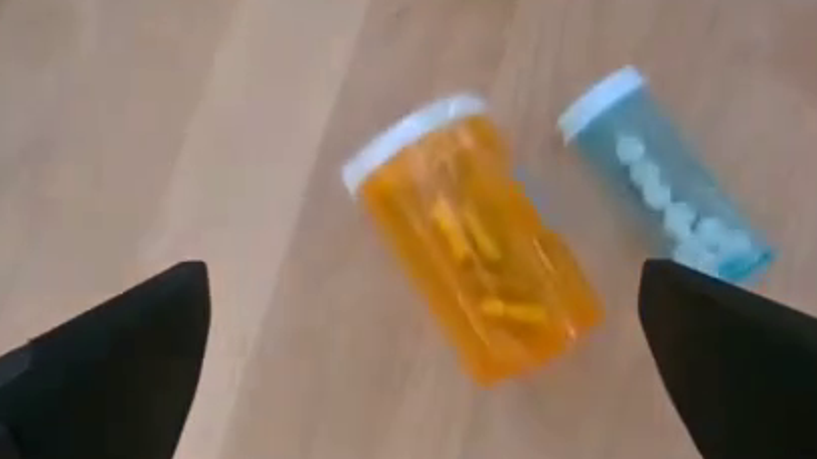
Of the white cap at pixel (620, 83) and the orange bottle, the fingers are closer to the orange bottle.
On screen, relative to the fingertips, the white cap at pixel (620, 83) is higher.
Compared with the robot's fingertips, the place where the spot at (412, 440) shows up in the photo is lower.
